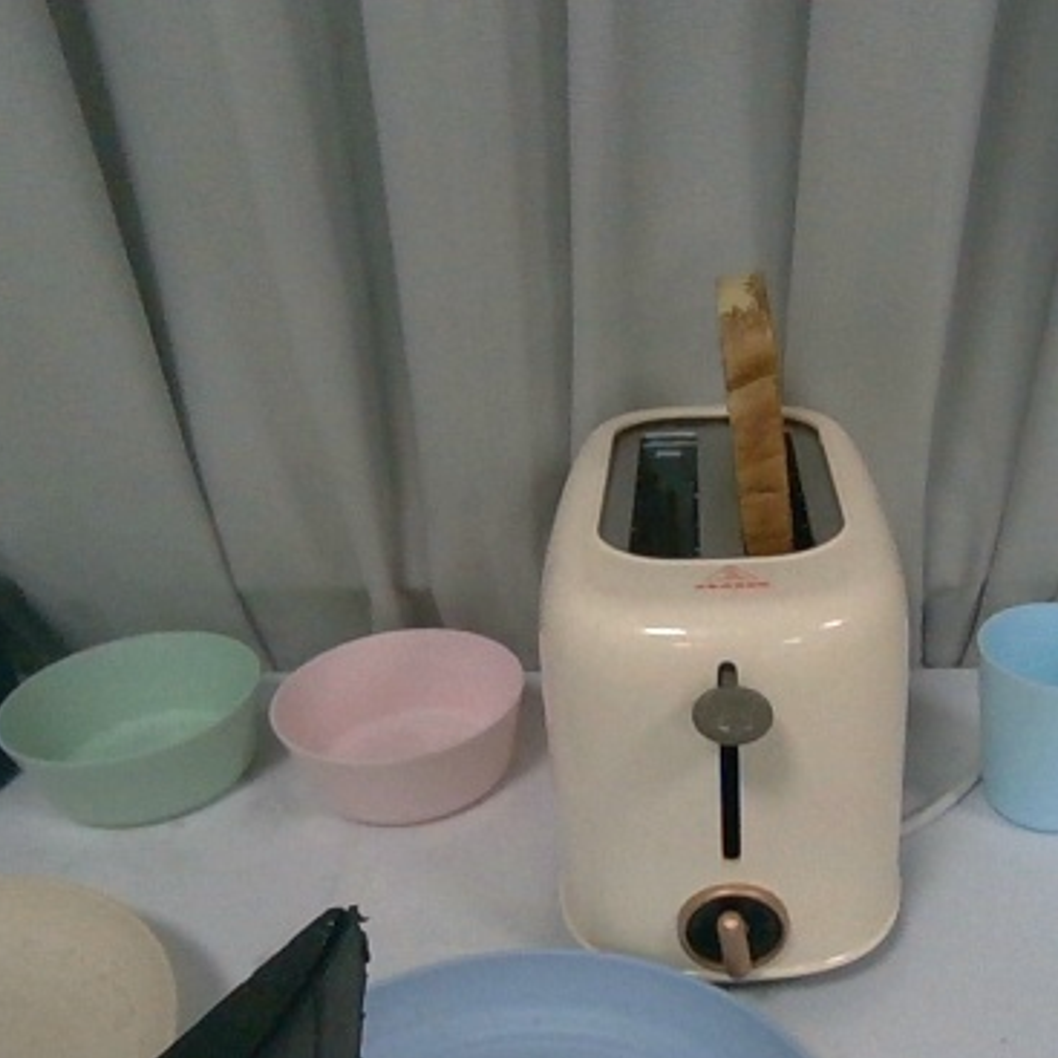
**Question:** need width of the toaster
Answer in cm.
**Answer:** Around 12.5 cm, I'd say.

